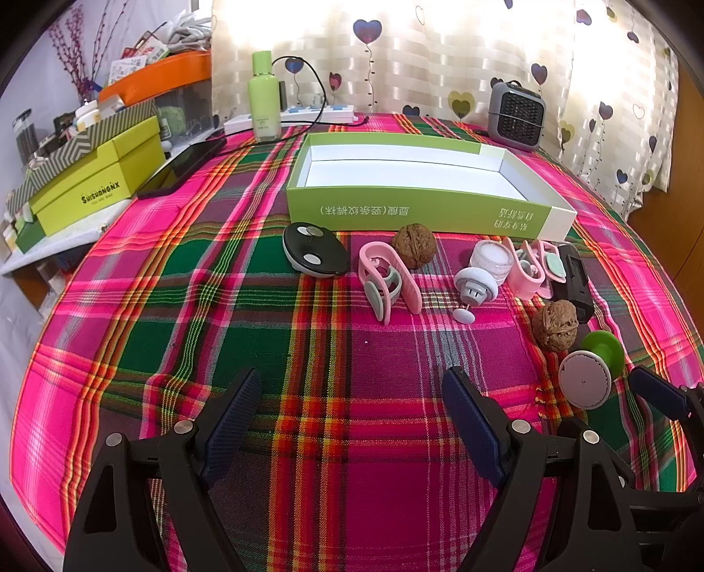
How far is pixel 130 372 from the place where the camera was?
0.11m

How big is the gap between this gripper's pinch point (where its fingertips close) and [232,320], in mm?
70

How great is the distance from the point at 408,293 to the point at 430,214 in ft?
0.24

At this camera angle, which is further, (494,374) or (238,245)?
(238,245)

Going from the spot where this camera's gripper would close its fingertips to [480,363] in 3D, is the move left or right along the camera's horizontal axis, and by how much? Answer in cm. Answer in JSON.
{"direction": "right", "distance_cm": 6.4}

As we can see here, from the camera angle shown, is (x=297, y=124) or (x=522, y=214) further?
(x=297, y=124)

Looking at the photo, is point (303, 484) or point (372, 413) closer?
point (303, 484)

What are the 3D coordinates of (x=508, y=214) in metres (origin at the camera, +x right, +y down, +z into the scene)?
(0.119, -0.064, 0.174)

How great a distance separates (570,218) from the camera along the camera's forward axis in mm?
172

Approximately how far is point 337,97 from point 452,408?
641mm

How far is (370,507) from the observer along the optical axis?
0.266 feet

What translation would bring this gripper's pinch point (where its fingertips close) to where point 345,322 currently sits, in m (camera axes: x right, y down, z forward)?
(-0.003, -0.023, 0.008)

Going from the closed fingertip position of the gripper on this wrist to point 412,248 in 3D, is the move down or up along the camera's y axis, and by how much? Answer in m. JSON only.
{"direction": "up", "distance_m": 0.064}

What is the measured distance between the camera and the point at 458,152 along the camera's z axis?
0.27 metres

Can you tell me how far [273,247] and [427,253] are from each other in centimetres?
10.1

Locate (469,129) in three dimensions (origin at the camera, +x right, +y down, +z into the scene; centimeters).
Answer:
(25.2, -36.4, 45.8)

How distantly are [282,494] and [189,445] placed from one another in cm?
4.5

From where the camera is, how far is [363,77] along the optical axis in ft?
1.49

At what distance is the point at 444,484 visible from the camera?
0.280 ft

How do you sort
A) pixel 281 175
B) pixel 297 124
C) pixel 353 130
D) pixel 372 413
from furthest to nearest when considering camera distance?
1. pixel 297 124
2. pixel 353 130
3. pixel 281 175
4. pixel 372 413

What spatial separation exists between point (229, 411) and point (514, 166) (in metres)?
0.34

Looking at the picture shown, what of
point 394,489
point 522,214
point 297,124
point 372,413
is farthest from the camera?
point 297,124

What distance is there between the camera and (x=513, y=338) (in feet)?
0.43

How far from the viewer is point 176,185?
25.5 centimetres

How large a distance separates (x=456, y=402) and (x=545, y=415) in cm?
5.8

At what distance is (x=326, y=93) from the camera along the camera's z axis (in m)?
0.49

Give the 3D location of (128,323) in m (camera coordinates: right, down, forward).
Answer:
(-0.149, 0.016, 0.136)
